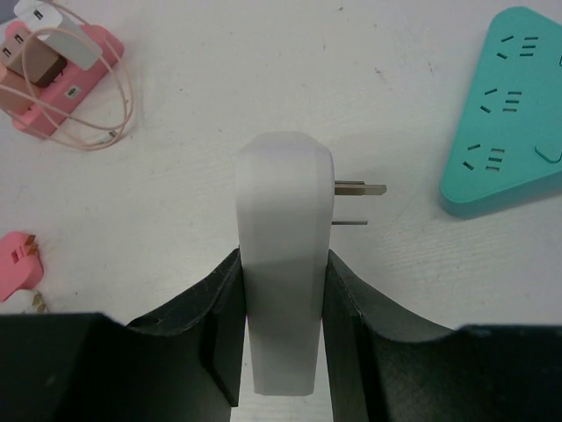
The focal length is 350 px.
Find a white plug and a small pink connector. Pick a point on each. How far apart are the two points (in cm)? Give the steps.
White plug: at (39, 15), depth ~ 32.4 cm
Small pink connector: at (20, 263), depth ~ 35.2 cm
Difference across the image ~ 24.2 cm
Depth difference = 35.2 - 32.4 = 2.8 cm
Total distance = sqrt(difference across the image**2 + depth difference**2) = sqrt(24.2**2 + 2.8**2) = 24.4 cm
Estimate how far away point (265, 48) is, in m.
0.338
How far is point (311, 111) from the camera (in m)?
0.306
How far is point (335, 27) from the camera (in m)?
0.319
